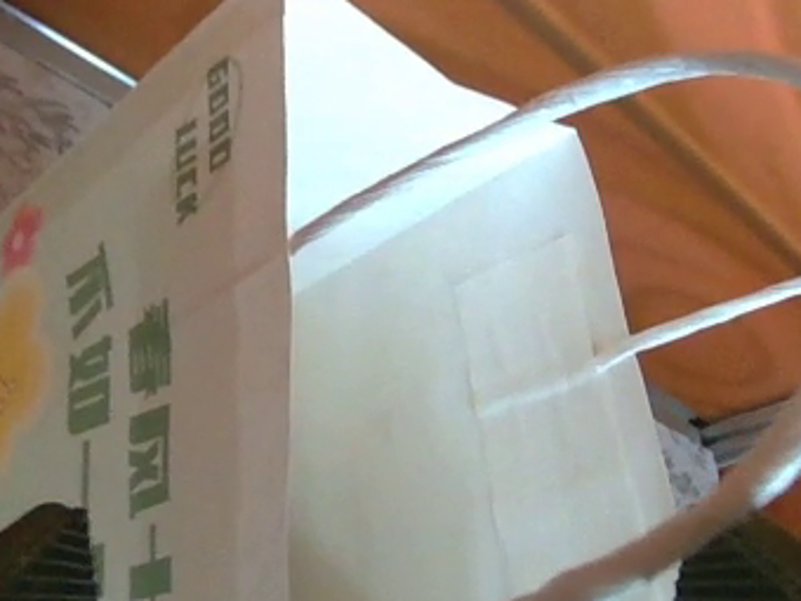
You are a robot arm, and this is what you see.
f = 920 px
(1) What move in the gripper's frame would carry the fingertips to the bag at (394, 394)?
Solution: Right 0.004 m, down 0.089 m and forward 0.147 m.
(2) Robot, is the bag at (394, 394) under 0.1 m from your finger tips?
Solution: No.
